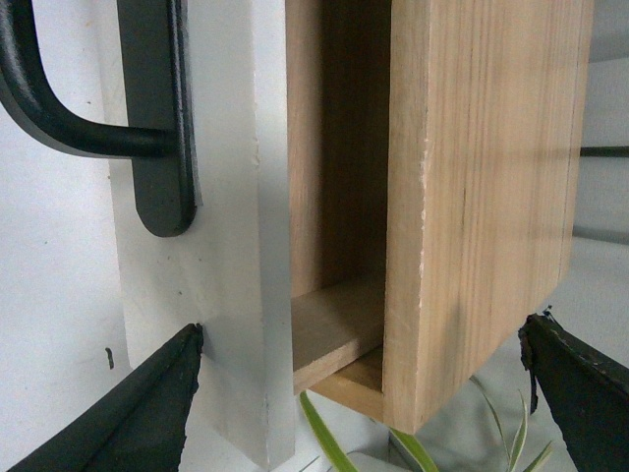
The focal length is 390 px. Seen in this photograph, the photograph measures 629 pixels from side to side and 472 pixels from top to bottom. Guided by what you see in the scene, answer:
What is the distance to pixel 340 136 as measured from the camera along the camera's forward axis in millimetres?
200

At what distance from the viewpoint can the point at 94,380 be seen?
0.25 m

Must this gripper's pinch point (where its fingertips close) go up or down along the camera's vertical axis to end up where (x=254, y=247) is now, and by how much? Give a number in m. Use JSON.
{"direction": "up", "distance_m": 0.021}

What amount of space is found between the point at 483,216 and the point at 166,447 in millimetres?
120

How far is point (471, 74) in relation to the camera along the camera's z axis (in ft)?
0.39

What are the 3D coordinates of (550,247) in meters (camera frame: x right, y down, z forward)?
(0.147, 0.004, 0.242)

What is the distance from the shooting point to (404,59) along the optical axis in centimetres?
10.2

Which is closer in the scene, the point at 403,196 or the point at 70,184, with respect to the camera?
the point at 403,196

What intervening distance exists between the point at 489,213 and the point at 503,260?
0.100ft

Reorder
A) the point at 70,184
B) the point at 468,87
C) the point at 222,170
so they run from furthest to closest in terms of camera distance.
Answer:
the point at 70,184 → the point at 468,87 → the point at 222,170

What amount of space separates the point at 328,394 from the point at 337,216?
0.10 meters

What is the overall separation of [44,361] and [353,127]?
0.22 m

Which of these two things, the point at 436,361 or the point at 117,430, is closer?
the point at 117,430

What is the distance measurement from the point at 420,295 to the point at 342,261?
0.10 meters

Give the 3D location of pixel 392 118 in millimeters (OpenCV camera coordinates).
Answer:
(21, -33, 106)

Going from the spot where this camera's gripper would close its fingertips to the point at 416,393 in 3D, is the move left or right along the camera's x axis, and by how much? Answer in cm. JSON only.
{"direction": "right", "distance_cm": 2.1}

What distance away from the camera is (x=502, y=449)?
0.41 metres

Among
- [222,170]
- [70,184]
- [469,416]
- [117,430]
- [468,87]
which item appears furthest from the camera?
[469,416]

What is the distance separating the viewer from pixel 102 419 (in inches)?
2.68

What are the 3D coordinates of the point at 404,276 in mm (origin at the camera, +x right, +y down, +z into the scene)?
(25, 10, 110)

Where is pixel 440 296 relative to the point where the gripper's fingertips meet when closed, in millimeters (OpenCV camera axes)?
(30, -6, 18)

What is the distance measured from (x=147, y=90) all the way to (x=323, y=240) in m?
0.12

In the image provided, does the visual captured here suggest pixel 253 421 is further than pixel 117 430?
Yes

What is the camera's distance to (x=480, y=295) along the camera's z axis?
14.6 cm

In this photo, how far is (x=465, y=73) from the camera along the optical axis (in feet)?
0.38

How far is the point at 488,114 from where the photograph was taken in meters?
0.14

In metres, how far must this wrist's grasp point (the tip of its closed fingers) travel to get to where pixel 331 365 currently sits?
0.04
